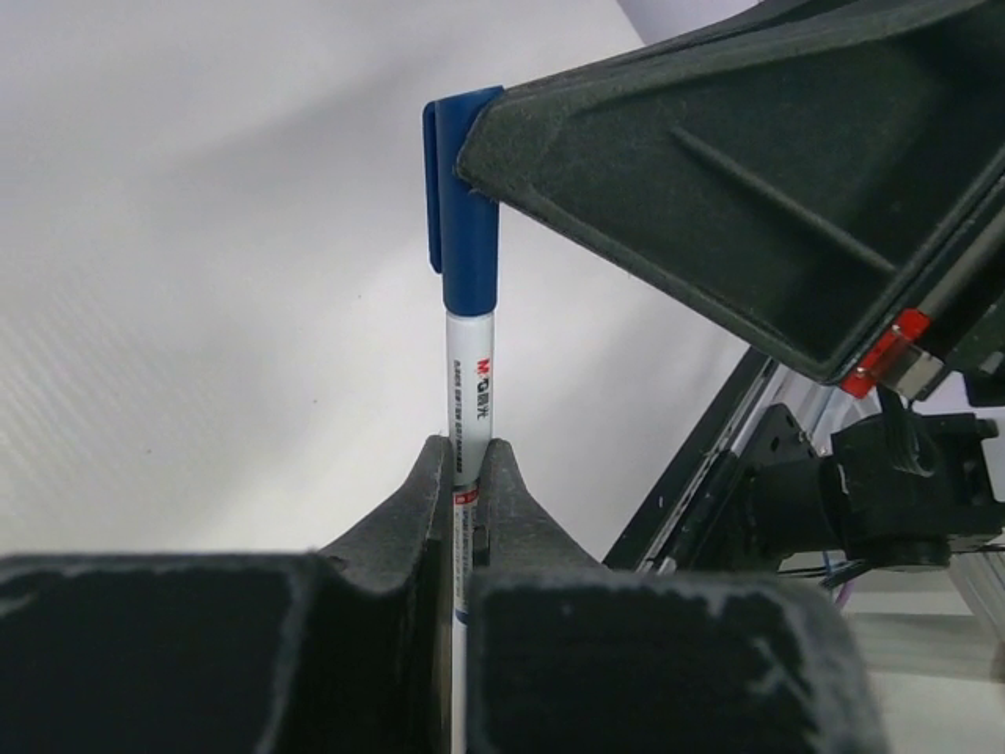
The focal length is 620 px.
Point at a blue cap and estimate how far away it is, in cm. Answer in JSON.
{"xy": [462, 219], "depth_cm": 11.1}
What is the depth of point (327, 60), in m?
0.345
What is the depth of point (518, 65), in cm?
44.4
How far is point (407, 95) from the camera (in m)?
0.373
